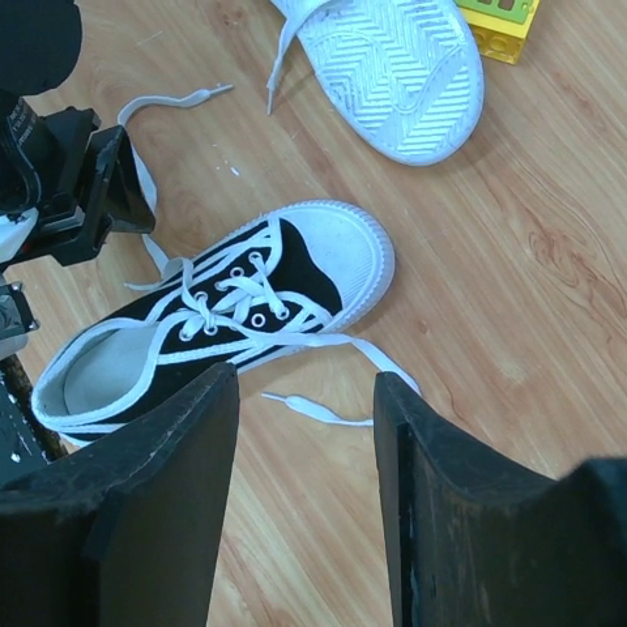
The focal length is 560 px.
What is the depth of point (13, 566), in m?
0.049
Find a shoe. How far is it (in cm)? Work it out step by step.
Location: (256, 301)
Edge pixels: (67, 344), (384, 291)
Size in pixels = sqrt((384 - 67)**2 + (344 - 291)**2) = 321 px
Real size ~ 19.7 cm
Distance from the camera = focal length * real size / size in pixels = 560 * 19.7 / 321 = 34.4 cm
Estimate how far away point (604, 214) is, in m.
0.380
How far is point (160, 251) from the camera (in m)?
0.410
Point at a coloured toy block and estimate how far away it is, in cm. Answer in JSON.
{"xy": [491, 32], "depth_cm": 37.5}
